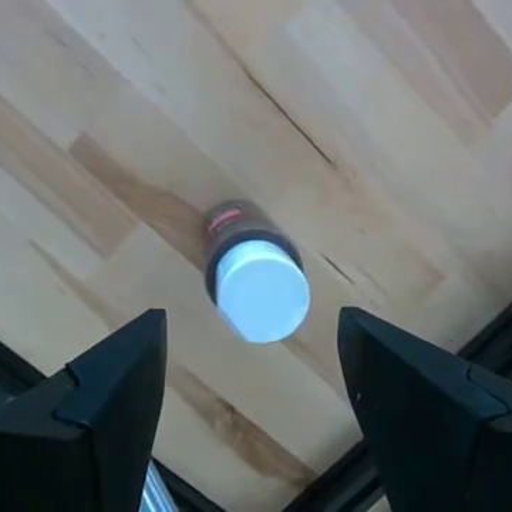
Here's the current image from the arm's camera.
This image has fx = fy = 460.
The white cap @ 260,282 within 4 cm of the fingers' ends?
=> Yes.
